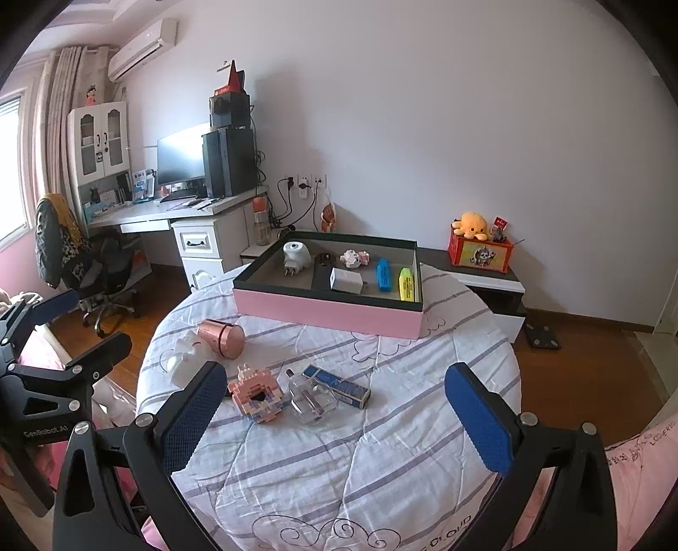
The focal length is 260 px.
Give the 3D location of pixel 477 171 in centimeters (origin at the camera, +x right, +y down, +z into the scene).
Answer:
(74.2, -61.5, 110.1)

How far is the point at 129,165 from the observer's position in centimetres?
155.0

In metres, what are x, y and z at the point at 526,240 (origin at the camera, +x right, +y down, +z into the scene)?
(1.111, -0.289, 1.191)

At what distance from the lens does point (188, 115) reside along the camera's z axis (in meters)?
1.266

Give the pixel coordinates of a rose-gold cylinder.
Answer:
(223, 337)

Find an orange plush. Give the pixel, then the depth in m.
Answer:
(479,237), 1.086 m

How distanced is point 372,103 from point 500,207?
2.841ft

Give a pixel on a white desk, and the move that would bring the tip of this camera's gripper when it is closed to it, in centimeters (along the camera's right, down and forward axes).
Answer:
(170, 212), offset (-80.6, -42.0, 93.2)

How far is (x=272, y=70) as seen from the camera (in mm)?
1044

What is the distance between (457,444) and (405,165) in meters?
1.291

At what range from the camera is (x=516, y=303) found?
1.049 metres

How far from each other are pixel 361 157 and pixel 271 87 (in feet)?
2.200

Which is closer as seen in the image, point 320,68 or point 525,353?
point 320,68

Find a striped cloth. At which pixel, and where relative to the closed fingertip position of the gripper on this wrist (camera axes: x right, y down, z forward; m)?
(424, 382), offset (0.100, 0.066, 0.139)

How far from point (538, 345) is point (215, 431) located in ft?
5.350

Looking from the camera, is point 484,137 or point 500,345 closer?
point 500,345

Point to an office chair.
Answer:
[98,276]

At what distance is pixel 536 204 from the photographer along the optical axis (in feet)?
3.516

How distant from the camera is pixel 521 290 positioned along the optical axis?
1002 mm

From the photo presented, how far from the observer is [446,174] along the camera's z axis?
3.806 ft

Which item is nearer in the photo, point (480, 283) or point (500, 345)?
point (500, 345)

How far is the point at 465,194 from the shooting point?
118.3 cm

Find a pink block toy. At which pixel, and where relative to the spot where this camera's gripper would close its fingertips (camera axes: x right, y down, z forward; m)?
(257, 394), offset (-0.076, 0.065, 0.104)
